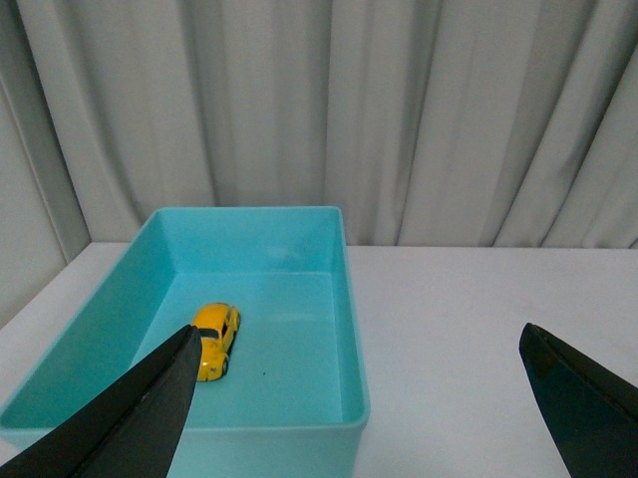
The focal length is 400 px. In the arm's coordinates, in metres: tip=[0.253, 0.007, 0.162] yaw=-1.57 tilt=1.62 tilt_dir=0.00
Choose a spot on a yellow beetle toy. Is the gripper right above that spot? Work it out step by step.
Yellow beetle toy: at (216, 340)
Spot straight below the gripper: below the image
Error right in the image ≈ -0.104 m
Error up in the image ≈ 0.224 m
Image right, in the arm's axes = (cos(yaw), sin(yaw)) = (cos(-1.57), sin(-1.57)) = (0.001, -1.000)
Image up, in the arm's axes = (-sin(yaw), cos(yaw)) = (1.000, 0.001)
Move = error right × image right + error up × image up = -0.104 × (0.001, -1.000) + 0.224 × (1.000, 0.001) = (0.224, 0.104) m
Target = tip + move = (0.253, 0.007) + (0.224, 0.104) = (0.477, 0.111) m
Distance to move = √(0.224² + 0.104²) = 0.247 m
Lined up (within 0.02 m)? 0.247 ≥ 0.02, so no
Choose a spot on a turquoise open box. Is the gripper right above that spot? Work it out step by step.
Turquoise open box: at (354, 330)
Spot straight below the gripper: below the image
Error right in the image ≈ 0.021 m
Error up in the image ≈ 0.156 m
Image right, in the arm's axes = (cos(yaw), sin(yaw)) = (cos(-1.57), sin(-1.57)) = (0.001, -1.000)
Image up, in the arm's axes = (-sin(yaw), cos(yaw)) = (1.000, 0.001)
Move = error right × image right + error up × image up = 0.021 × (0.001, -1.000) + 0.156 × (1.000, 0.001) = (0.156, -0.021) m
Target = tip + move = (0.253, 0.007) + (0.156, -0.021) = (0.409, -0.014) m
Distance to move = √(0.156² + (-0.021)²) = 0.157 m
Lined up (within 0.02 m)? 0.157 ≥ 0.02, so no
